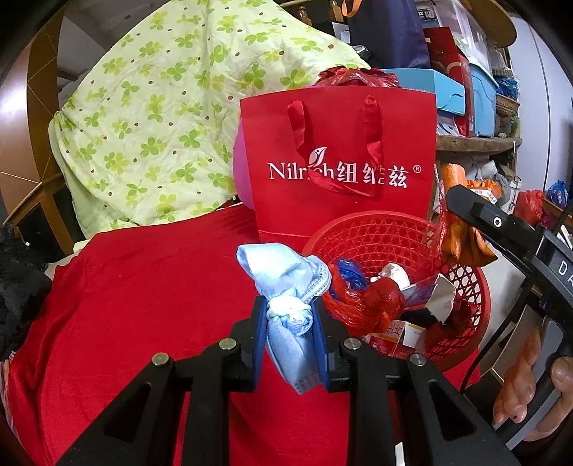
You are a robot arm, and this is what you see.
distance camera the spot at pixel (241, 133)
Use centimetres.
60.9 centimetres
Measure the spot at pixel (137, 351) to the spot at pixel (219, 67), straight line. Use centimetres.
90.7 centimetres
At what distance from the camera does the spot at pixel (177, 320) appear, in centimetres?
36.6 centimetres
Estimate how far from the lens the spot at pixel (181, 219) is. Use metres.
0.810 metres
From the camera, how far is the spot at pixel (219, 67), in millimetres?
588 millimetres
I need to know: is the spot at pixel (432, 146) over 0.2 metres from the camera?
Yes
